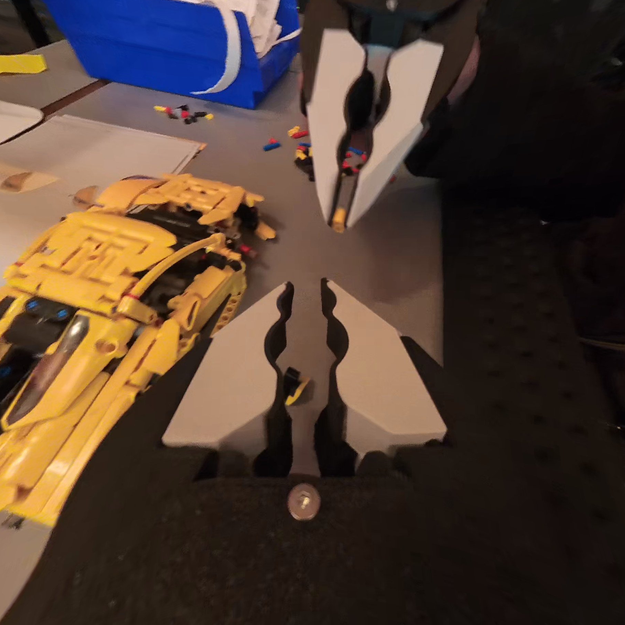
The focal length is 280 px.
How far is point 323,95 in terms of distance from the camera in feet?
0.494

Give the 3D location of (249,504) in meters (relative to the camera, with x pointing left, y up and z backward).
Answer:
(0.011, -0.034, -0.050)

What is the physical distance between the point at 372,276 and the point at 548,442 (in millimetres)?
160

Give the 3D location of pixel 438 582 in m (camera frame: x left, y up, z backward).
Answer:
(-0.019, -0.040, -0.042)

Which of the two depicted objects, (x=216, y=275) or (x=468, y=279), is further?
(x=468, y=279)

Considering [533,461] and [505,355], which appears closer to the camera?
[533,461]

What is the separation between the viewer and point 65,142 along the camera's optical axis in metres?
0.313

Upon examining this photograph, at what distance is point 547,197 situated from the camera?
10.29 inches

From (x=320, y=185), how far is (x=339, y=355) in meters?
0.103

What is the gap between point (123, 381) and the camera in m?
0.134

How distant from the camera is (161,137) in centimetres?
33.8

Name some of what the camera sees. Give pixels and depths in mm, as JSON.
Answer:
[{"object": "yellow lego car", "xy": [106, 300], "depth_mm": 136}, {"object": "blue bin", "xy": [160, 40], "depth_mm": 350}, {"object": "black perforated mat", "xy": [516, 336], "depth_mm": 201}, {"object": "instruction booklet", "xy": [88, 151], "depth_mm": 309}]

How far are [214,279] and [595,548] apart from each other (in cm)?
24.9

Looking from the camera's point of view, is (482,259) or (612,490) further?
(482,259)

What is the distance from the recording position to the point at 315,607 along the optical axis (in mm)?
39

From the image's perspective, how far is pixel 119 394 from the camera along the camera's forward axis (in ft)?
0.427

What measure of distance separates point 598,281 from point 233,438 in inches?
12.34

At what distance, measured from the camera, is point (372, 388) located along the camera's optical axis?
7.7 cm
